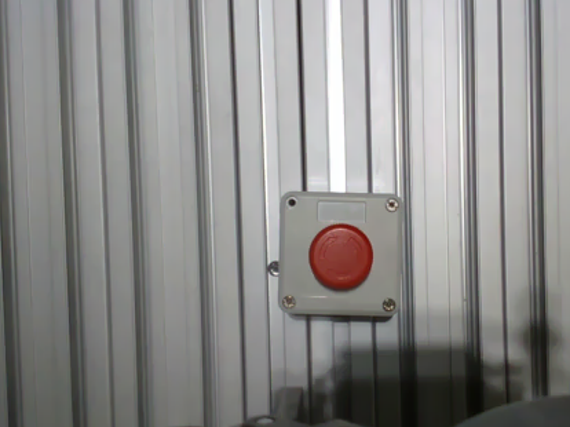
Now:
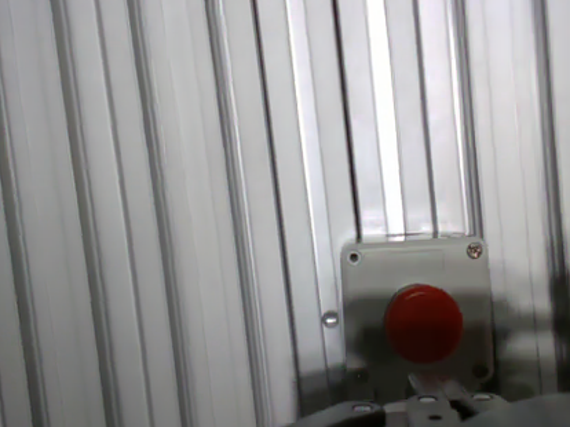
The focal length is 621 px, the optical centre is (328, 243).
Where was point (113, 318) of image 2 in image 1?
[84, 253]
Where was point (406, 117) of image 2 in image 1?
[352, 100]
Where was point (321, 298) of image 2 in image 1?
[268, 251]
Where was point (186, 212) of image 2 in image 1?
[157, 166]
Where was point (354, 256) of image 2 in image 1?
[292, 202]
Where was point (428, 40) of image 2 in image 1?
[375, 36]
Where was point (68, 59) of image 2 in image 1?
[67, 27]
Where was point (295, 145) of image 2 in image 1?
[255, 115]
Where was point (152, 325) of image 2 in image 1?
[118, 262]
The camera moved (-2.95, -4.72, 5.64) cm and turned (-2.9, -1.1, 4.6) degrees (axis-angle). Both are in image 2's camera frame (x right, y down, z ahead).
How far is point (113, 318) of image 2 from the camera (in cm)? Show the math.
Match in image 1: (84, 253)
Lens distortion: small
With the camera's turn undone = (84, 253) rotated by (2.9, 1.1, -4.6) degrees = (98, 241)
Shift in y = 241 - 318 = -77 px
Pixels from centre = 241 - 243 = -2 px
Depth = (focal length · move down - pixels from centre · move ahead) / shift = (621 · (-4.72) - (-2) · 5.64) / (-77) = (-2931.12 - (-11.28)) / (-77) = -2919.84 / (-77) = 37.9 cm
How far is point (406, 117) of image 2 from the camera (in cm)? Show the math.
Match in image 1: (352, 100)
Lens distortion: small
With the camera's turn undone = (352, 100) rotated by (2.9, 1.1, -4.6) degrees = (351, 64)
Shift in x = 351 - 406 = -55 px
Pixels from centre = 351 - 328 = 23 px
Depth = (focal length · move right - pixels from centre · move ahead) / shift = (621 · (-2.95) - 23 · 5.64) / (-55) = (-1831.95 - 129.72) / (-55) = -1961.67 / (-55) = 35.7 cm
